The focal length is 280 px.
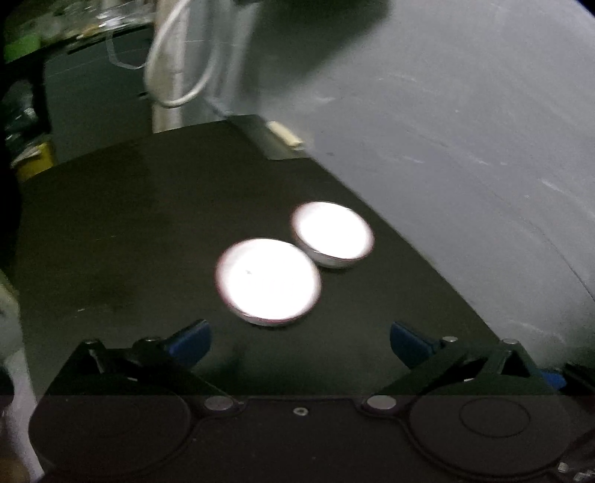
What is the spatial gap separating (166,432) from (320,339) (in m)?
0.216

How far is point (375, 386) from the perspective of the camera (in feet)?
0.743

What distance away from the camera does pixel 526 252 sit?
247 millimetres

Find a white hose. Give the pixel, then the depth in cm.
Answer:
(180, 101), 53.4 cm

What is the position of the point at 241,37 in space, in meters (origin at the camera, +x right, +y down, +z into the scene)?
(-0.132, -0.481, 0.466)

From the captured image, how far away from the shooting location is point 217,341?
0.223m

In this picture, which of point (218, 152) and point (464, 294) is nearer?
point (464, 294)

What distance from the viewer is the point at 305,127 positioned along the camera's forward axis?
44.8cm

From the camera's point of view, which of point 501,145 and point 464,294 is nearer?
point 501,145

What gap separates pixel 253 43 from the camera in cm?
45.0

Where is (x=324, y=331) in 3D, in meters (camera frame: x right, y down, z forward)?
(0.023, 0.073, 0.255)

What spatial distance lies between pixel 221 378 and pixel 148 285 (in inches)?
4.52

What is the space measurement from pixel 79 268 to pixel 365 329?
30.9cm

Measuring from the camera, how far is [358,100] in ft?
1.147

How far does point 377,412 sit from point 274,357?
0.606 ft

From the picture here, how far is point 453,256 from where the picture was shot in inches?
13.02

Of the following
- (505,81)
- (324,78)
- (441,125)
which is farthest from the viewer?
(324,78)

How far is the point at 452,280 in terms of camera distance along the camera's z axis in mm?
343
